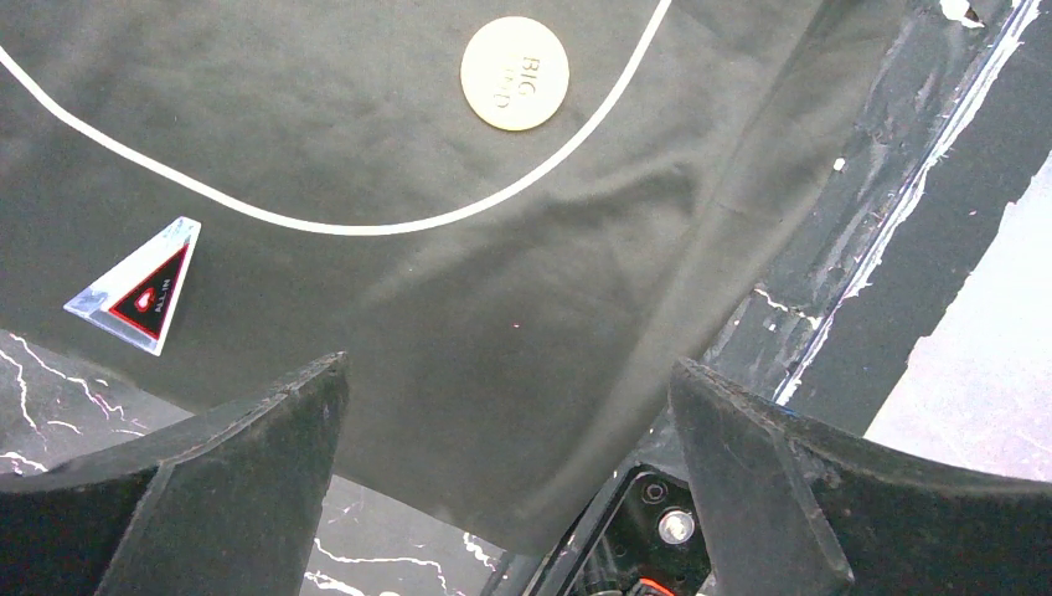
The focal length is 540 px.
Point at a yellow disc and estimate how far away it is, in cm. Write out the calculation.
Position in the image: (516, 65)
Opposite edges: (460, 73), (568, 73)
Size in the image = 568 - 460 = 108 px
True size ~ 5.1 cm
Depth = focal length * true size / size in the image = 540 * 5.1 / 108 = 25.5 cm
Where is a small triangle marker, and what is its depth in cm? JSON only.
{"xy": [125, 303], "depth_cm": 22.6}
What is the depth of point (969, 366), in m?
0.294
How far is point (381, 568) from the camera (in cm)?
29.9
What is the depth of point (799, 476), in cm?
8.2
